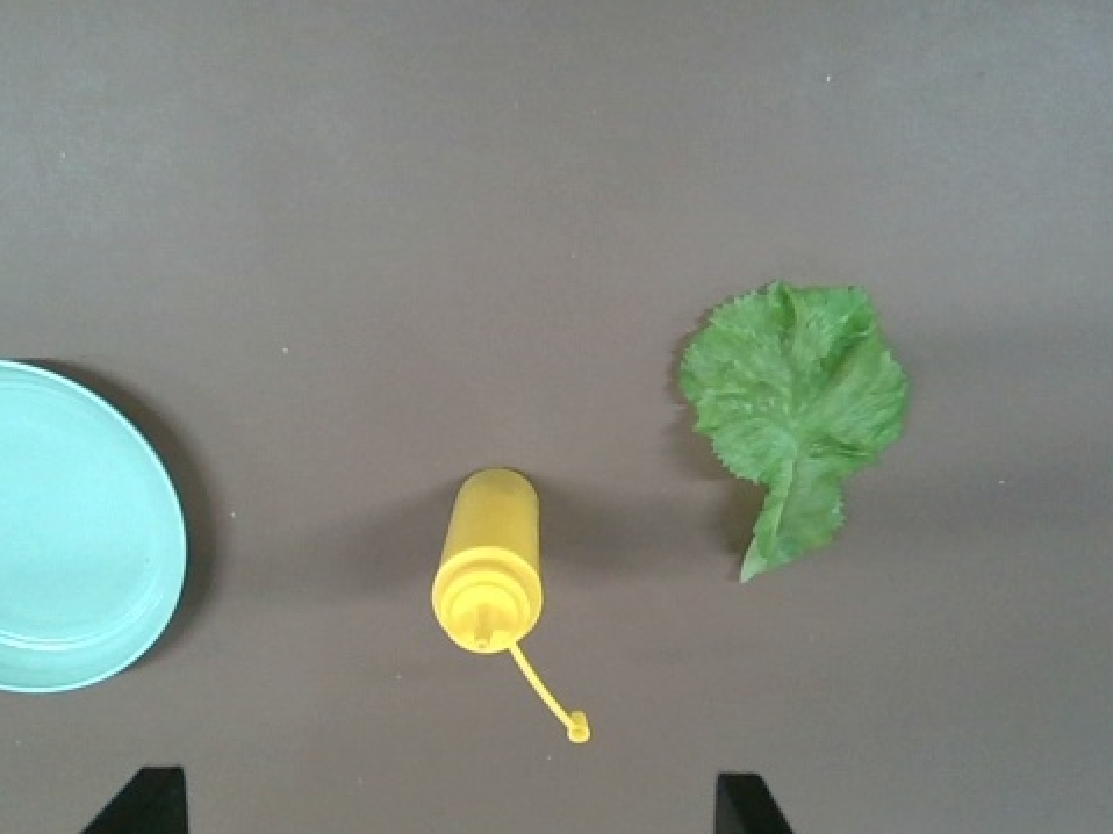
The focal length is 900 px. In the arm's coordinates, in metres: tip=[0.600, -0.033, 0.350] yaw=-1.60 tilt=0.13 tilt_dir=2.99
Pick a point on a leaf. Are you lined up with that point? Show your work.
Leaf: at (788, 375)
Going straight down, the gripper lands at: (503, 419)
Gap right in the picture ≈ 0.154 m
Gap up in the picture ≈ 0.025 m
Picture right, in the arm's axes = (cos(yaw), sin(yaw)) = (cos(-1.60), sin(-1.60)) = (-0.029, -1.000)
Picture up, in the arm's axes = (-sin(yaw), cos(yaw)) = (1.000, -0.029)
Move = gap right × picture right + gap up × picture up = 0.154 × (-0.029, -1.000) + 0.025 × (1.000, -0.029) = (0.021, -0.155) m
New position = tip + move = (0.600, -0.033) + (0.021, -0.155) = (0.621, -0.188) m
Length of the move = √(0.021² + (-0.155)²) = 0.156 m
Lined up (within 0.02 m)? 0.156 ≥ 0.02, so no
